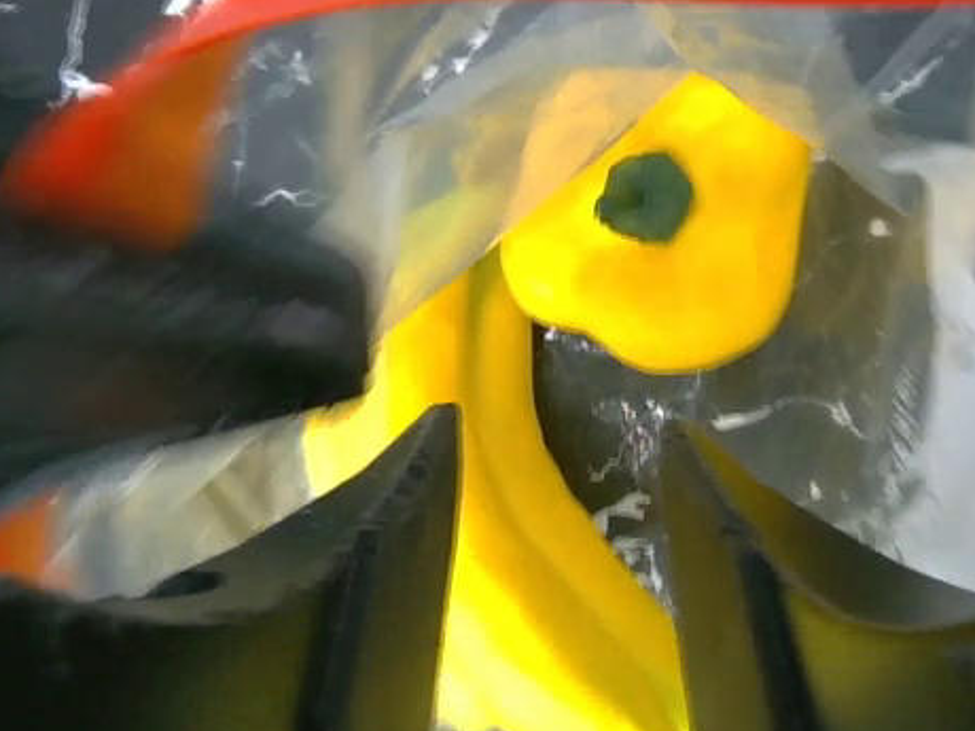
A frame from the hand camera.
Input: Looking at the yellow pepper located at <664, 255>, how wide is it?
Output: roughly 6.5 centimetres
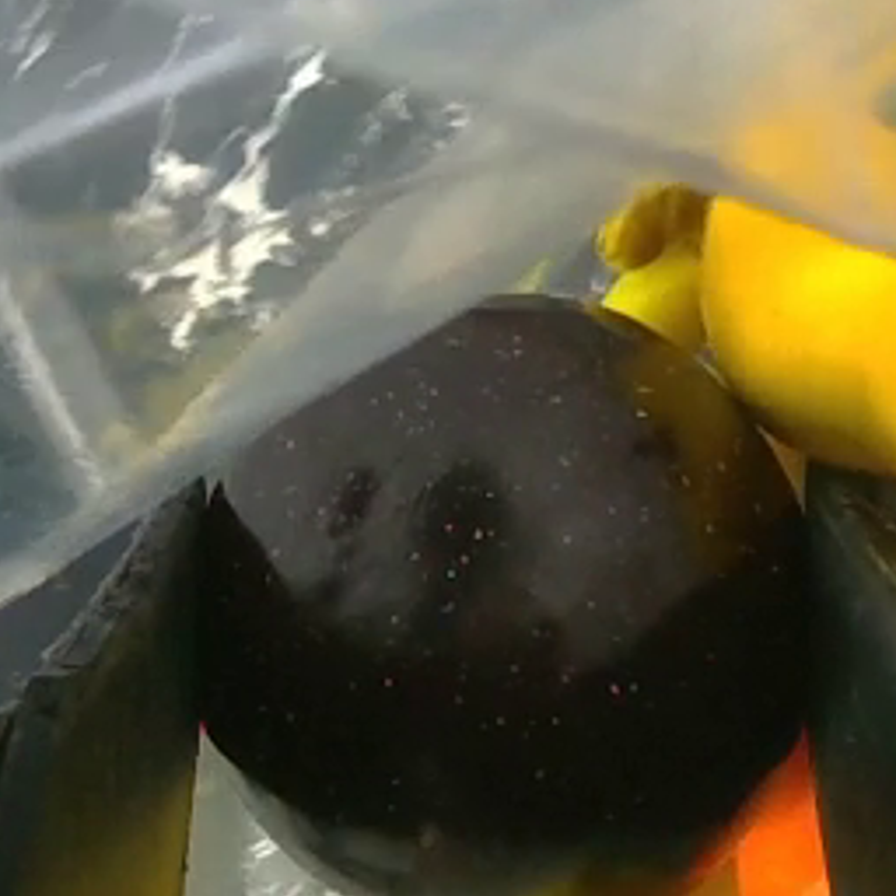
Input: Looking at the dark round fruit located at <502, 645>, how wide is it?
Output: roughly 6.0 centimetres
